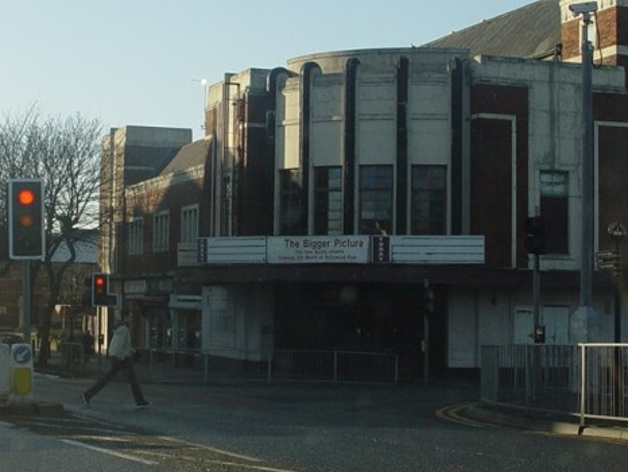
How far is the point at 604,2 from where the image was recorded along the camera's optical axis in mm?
44463

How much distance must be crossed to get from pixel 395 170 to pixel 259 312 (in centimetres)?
694

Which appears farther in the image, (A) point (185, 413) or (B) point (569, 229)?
(B) point (569, 229)

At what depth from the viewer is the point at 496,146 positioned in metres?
43.4

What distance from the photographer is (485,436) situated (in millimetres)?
19685

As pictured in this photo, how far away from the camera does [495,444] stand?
18.0 metres

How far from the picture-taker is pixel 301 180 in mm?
44616

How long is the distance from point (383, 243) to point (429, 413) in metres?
15.5

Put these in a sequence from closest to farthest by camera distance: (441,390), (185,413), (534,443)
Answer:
1. (534,443)
2. (185,413)
3. (441,390)

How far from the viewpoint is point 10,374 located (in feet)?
80.8

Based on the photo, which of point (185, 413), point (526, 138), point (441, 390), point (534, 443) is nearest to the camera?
point (534, 443)

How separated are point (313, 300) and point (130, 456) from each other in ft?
96.2

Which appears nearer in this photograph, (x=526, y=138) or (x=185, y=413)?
(x=185, y=413)

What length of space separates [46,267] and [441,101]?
2224 centimetres

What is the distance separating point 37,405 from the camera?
2378cm

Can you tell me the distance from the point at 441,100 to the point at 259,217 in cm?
751

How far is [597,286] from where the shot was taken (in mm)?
43069

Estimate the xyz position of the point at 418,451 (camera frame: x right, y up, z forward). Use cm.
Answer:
(127, -261, 1651)

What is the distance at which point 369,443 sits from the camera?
1768 cm

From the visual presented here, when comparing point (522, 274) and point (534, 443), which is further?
point (522, 274)

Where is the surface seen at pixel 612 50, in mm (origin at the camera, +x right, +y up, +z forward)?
(9936, 6159, 44238)

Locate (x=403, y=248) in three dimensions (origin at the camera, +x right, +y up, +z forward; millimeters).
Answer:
(2772, -392, 41562)

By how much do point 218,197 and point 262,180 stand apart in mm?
2533
